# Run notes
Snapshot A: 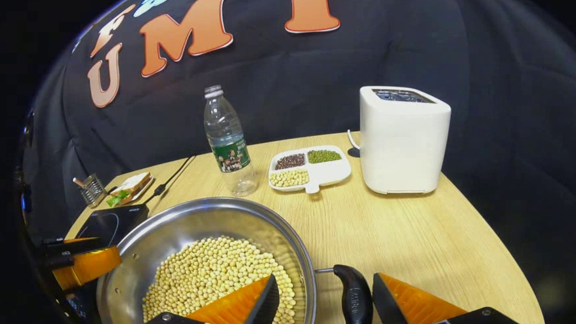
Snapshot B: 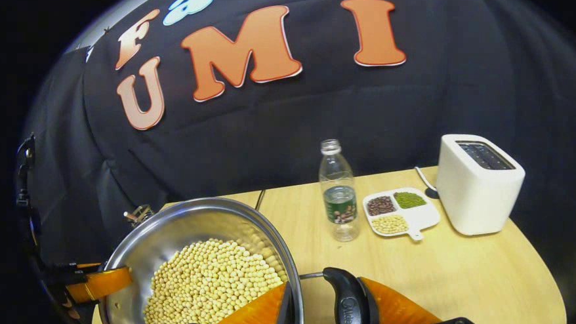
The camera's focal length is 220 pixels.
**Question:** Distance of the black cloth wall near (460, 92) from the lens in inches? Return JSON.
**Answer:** {"answer_in": 17.8}

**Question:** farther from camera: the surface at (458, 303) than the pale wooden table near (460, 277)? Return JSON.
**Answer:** {"answer": false}

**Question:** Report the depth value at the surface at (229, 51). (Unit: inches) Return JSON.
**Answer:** {"answer_in": 20.6}

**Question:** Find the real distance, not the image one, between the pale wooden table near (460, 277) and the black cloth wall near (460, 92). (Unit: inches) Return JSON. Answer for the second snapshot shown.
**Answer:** {"answer_in": 23.2}

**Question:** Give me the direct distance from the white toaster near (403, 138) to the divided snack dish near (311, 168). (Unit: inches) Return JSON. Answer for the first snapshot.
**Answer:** {"answer_in": 7.1}

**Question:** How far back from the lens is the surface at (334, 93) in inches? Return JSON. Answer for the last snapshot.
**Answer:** {"answer_in": 21.9}

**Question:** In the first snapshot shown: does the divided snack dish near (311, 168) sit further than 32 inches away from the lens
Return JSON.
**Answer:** {"answer": false}

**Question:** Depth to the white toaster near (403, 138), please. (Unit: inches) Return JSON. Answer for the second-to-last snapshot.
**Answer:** {"answer_in": 9.3}

